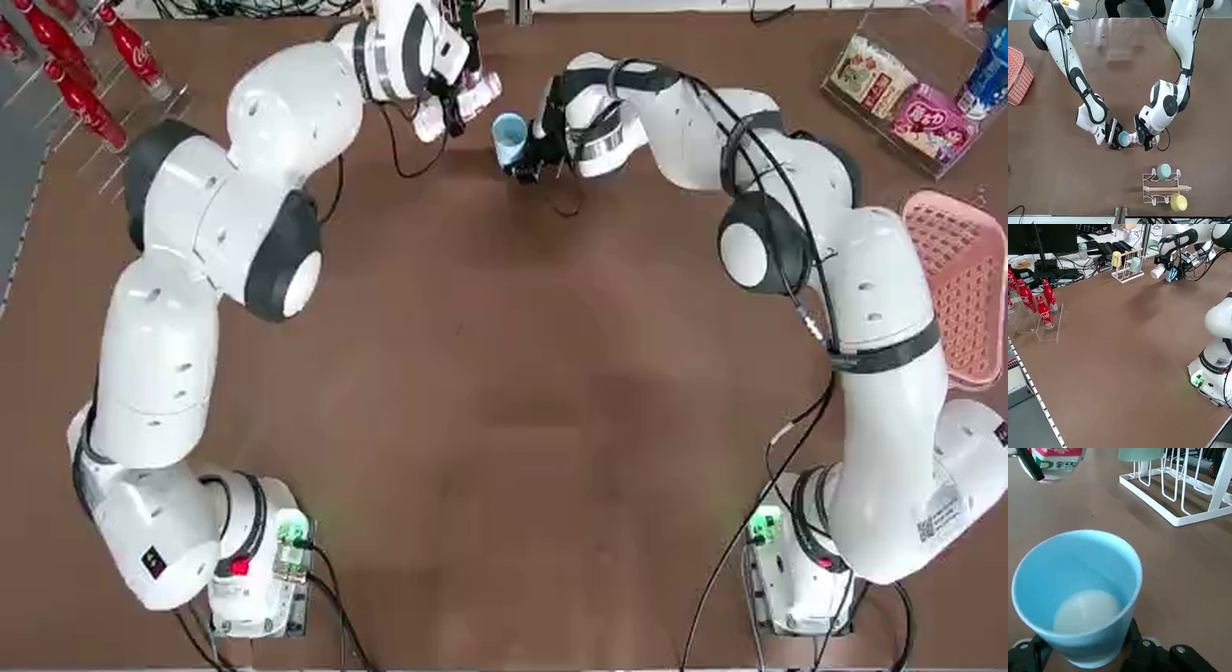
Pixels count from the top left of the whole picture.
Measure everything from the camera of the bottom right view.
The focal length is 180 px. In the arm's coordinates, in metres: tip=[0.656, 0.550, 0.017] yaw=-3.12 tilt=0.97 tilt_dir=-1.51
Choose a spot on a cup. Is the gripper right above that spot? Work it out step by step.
Cup: at (1077, 584)
Going straight down, the gripper lands at: (1091, 624)
Offset right in the image ≈ -0.011 m
Offset up in the image ≈ 0.023 m
Image right, in the arm's axes = (cos(yaw), sin(yaw)) = (cos(-3.12), sin(-3.12)) = (-1.000, -0.022)
Image up, in the arm's axes = (-sin(yaw), cos(yaw)) = (0.022, -1.000)
Move = offset right * image right + offset up * image up = -0.011 * (-1.000, -0.022) + 0.023 * (0.022, -1.000) = (0.012, -0.023) m
New position = tip + move = (0.656, 0.550) + (0.012, -0.023) = (0.668, 0.527) m
Distance to move = sqrt(0.012^2 + (-0.023)^2) = 0.026 m
Lined up (within 0.02 m)? 0.026 >= 0.02, so no
